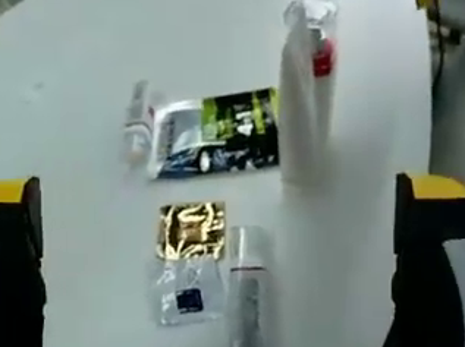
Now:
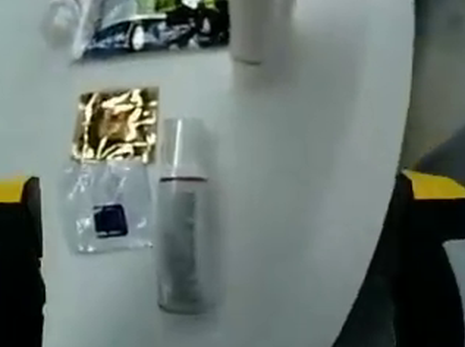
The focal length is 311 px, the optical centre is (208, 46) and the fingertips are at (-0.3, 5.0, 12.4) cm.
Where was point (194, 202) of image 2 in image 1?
[256, 285]
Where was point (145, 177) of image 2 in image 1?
[217, 269]
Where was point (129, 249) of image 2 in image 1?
[205, 320]
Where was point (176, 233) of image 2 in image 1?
[243, 307]
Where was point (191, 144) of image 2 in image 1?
[253, 244]
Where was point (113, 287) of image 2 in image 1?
out of view
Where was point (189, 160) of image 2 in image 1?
[252, 255]
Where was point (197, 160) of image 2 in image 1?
[258, 255]
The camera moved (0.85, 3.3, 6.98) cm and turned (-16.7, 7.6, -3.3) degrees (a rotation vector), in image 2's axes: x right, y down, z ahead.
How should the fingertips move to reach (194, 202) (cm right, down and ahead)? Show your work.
Match in image 1: (256, 285)
Lens distortion: too large to triangulate
Depth ~ 15.9 cm
Right of the camera ~ -0.8 cm
Down from the camera ~ 8.8 cm
From the fingertips = (right, down, depth) - fingertips = (-0.8, 8.8, 15.9) - (-0.3, 5.0, 12.4) = (-0.5, 3.8, 3.5) cm
If I closed now, would that point be between the fingertips? no
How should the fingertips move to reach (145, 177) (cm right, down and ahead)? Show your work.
Match in image 1: (217, 269)
Lens distortion: too large to triangulate
Depth ~ 19.2 cm
Right of the camera ~ -4.2 cm
Down from the camera ~ 8.8 cm
From the fingertips = (right, down, depth) - fingertips = (-4.2, 8.8, 19.2) - (-0.3, 5.0, 12.4) = (-3.9, 3.8, 6.8) cm
If I closed now, would that point be between the fingertips? no
